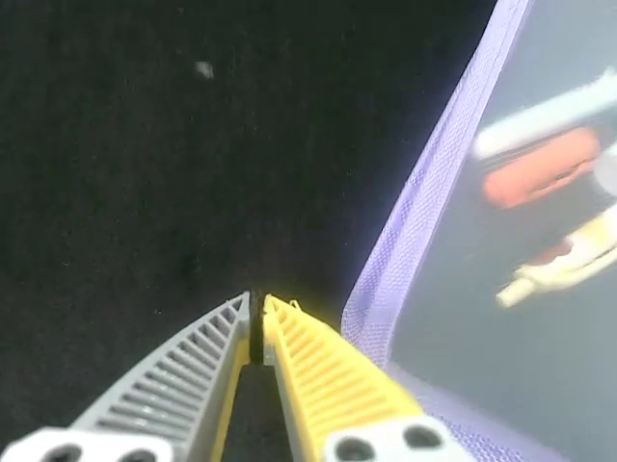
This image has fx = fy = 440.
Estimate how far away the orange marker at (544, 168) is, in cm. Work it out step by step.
Real size ≈ 4.9 cm
Edge pixels: (487, 199), (597, 141)
Size in pixels = √((597 − 487)² + (199 − 141)²) = 124 px
Depth = focal length × real size ÷ size in pixels = 440 × 4.9 ÷ 124 = 17.4 cm
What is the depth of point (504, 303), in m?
0.16
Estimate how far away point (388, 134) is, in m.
0.17
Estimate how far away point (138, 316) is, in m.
0.16
